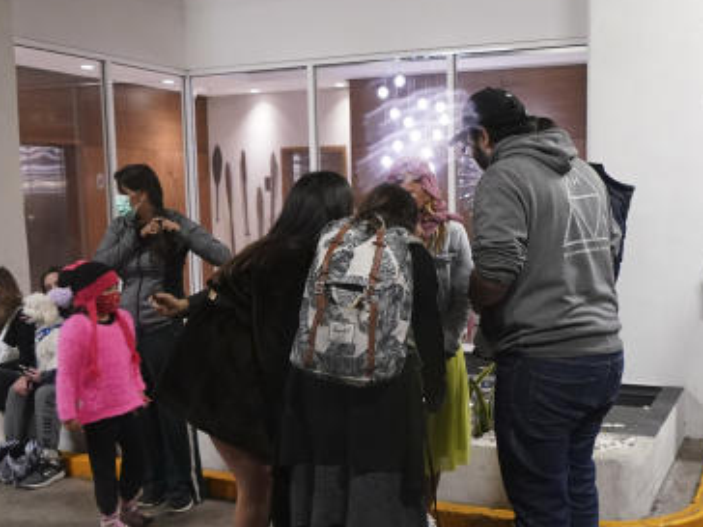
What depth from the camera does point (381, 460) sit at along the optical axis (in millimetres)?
2782

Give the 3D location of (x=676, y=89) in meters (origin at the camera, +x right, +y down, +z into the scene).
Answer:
(2.11, -1.12, 5.42)

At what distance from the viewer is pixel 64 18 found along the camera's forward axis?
6.97 meters

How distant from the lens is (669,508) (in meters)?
4.27

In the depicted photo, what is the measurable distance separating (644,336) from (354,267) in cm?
350

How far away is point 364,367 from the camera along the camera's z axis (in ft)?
8.98

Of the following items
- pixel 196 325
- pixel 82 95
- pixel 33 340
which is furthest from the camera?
pixel 82 95

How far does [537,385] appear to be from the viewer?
285 centimetres

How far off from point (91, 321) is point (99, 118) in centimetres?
352

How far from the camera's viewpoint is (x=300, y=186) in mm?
3085

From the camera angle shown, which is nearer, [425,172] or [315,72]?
[425,172]

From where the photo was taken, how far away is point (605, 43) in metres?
5.62

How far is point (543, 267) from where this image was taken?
2869mm

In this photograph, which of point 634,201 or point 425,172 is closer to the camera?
point 425,172

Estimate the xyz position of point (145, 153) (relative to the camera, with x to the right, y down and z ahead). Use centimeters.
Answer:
(-174, -93, 792)

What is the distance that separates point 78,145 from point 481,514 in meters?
4.84

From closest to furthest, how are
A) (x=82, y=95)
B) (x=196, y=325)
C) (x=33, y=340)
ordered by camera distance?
(x=196, y=325) → (x=33, y=340) → (x=82, y=95)

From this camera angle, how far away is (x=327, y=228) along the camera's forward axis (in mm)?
2922

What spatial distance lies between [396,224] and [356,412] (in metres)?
0.63

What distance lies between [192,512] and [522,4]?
4.37 metres

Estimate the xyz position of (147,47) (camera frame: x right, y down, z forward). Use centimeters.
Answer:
(-166, -180, 775)

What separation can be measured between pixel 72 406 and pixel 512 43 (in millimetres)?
4223
